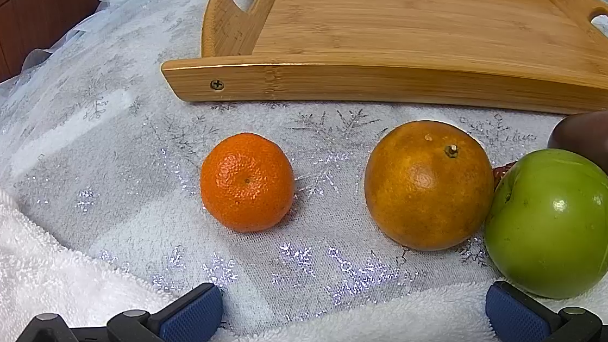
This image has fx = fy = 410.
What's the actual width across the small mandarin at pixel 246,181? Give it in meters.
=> 0.040
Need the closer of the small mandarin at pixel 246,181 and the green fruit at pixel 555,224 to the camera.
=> green fruit
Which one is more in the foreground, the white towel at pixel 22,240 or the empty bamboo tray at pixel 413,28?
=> white towel
